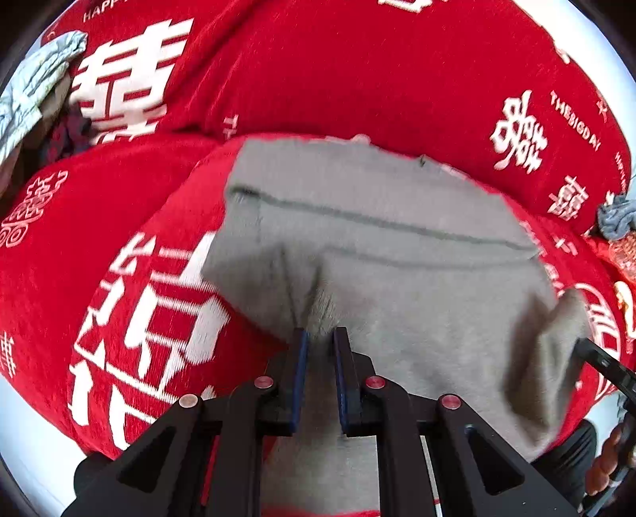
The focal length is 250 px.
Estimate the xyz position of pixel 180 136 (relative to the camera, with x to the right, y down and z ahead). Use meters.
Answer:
(-0.266, -0.257, 0.359)

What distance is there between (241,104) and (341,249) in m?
0.359

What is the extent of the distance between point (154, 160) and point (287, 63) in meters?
0.266

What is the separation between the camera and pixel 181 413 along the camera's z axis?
0.194 ft

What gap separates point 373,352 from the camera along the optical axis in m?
0.155

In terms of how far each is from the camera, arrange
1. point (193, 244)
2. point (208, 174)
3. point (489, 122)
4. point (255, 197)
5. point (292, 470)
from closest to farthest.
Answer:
point (292, 470) < point (193, 244) < point (255, 197) < point (208, 174) < point (489, 122)

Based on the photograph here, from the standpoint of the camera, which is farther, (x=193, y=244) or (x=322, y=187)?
(x=322, y=187)

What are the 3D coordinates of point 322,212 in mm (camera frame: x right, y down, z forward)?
(1, -56, 225)

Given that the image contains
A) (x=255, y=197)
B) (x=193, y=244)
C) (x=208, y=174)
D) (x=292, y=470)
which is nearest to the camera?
(x=292, y=470)

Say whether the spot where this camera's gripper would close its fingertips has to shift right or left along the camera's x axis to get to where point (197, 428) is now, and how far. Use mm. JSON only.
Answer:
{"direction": "left", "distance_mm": 38}

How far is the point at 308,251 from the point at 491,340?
0.601 feet

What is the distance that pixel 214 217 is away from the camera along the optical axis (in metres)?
0.220

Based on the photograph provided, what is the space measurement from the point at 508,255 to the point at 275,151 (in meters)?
0.334

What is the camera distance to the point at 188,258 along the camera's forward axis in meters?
0.186

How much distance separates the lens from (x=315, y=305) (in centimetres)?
16.9

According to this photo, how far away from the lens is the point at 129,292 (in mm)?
165

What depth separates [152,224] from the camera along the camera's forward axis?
224mm

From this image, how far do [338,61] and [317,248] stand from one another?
33.3cm

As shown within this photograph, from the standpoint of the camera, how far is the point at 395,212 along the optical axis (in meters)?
0.238

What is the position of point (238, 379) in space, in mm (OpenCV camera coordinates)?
(-53, 69, 141)

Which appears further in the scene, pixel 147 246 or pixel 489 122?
pixel 489 122

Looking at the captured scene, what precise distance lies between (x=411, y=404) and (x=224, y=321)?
0.134 m

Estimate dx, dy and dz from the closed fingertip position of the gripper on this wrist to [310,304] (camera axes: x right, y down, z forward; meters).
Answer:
(-0.007, -0.012, 0.039)

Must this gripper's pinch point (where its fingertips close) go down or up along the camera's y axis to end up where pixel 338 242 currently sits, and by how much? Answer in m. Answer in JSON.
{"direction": "up", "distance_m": 0.060}

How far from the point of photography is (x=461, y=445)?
47mm

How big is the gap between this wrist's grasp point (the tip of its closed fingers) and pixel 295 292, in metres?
0.052

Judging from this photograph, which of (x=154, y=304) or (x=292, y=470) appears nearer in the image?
(x=292, y=470)
